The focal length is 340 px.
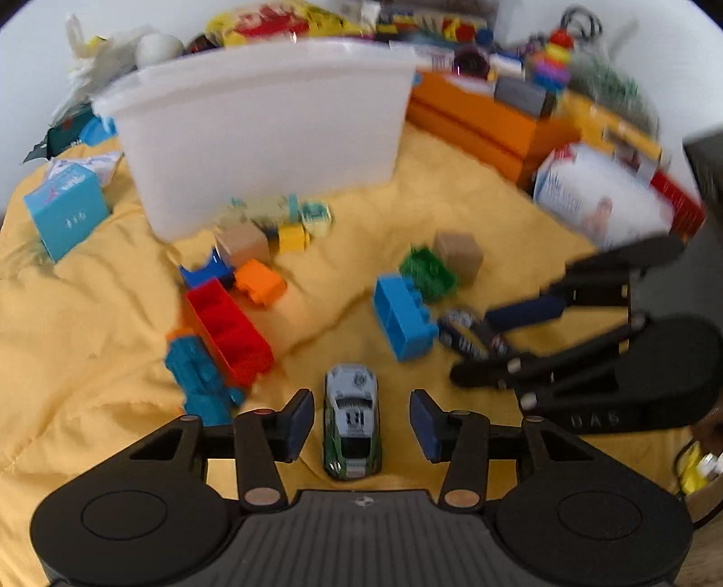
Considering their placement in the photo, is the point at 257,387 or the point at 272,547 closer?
the point at 272,547

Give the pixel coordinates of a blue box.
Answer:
(66, 212)

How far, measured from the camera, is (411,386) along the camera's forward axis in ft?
0.614

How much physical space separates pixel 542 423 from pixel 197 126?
25.6 cm

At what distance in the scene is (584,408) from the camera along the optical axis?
0.099 m

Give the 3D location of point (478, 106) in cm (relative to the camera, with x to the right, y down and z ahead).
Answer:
(14.8, -27.1, 34.4)

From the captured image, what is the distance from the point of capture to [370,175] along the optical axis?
304mm

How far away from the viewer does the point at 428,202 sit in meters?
0.301

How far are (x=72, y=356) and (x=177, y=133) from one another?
17.1 centimetres

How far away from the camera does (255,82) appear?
180 mm

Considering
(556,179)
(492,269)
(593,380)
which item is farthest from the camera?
(556,179)

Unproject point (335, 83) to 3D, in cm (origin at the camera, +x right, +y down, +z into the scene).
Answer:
(-1.9, -18.0, 20.9)

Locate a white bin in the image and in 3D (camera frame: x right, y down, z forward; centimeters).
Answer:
(271, 136), at (-6.8, -14.1, 22.3)

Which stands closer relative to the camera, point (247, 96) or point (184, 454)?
point (184, 454)

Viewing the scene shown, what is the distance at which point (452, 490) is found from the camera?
0.062 metres

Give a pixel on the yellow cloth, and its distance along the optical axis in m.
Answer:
(91,352), 0.173 m

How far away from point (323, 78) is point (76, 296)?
0.256m

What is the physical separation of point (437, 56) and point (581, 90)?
23.4cm

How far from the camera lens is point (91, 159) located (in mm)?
312

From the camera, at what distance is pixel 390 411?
0.177 meters
